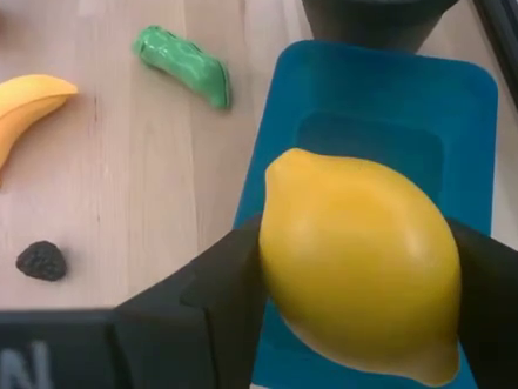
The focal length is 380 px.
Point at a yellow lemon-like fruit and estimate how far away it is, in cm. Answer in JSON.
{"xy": [361, 254], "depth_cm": 7.7}
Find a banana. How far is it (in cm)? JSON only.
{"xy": [2, 112], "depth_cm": 26.6}
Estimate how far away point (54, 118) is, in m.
0.297
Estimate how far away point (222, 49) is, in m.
0.315
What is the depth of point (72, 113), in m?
0.298
